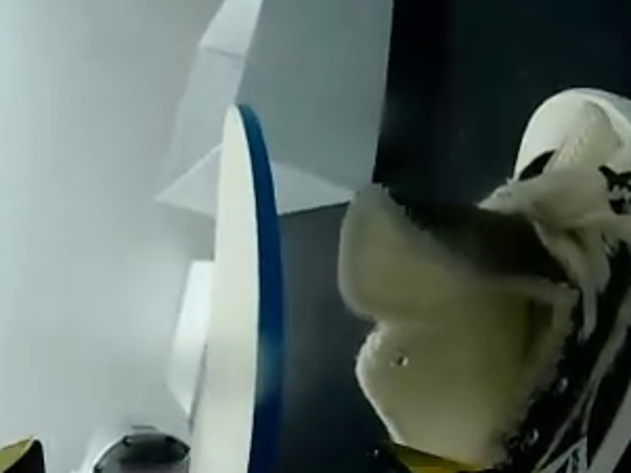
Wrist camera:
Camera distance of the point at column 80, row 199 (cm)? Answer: 135.6 cm
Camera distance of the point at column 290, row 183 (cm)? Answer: 42.0 cm
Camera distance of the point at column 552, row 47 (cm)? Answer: 24.7 cm
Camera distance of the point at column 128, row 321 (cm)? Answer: 142.5 cm
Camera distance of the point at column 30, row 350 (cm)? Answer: 124.9 cm
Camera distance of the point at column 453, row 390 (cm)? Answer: 18.5 cm
